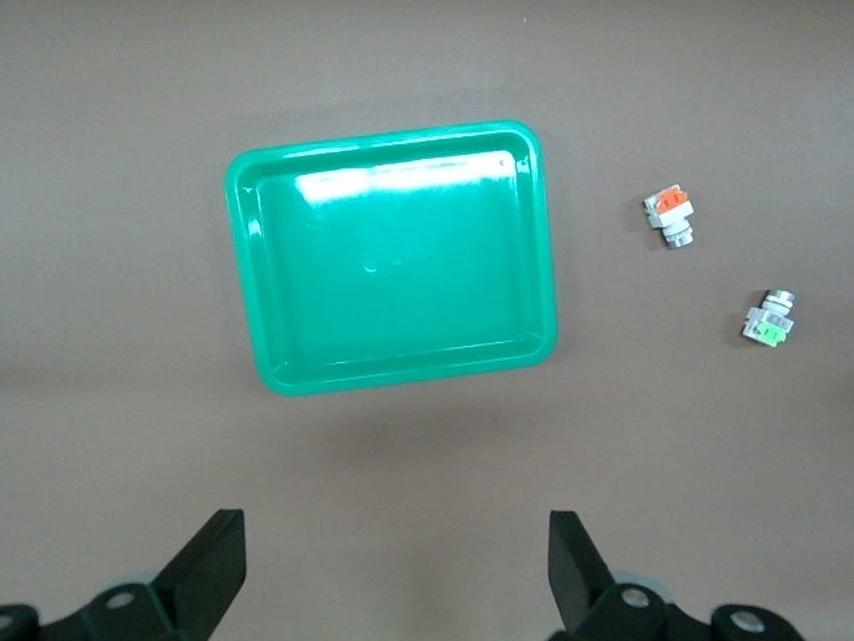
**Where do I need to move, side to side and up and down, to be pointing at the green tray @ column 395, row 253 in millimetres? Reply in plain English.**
Correction is 30 millimetres to the left and 107 millimetres up.

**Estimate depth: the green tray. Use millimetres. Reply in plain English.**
578 millimetres.

